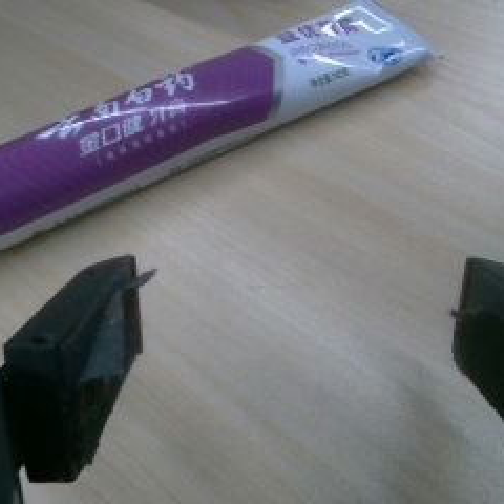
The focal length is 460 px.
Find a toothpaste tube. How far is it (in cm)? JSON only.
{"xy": [133, 139], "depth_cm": 14.6}
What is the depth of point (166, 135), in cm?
14.9
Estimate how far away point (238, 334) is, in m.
0.134
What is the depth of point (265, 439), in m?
0.118
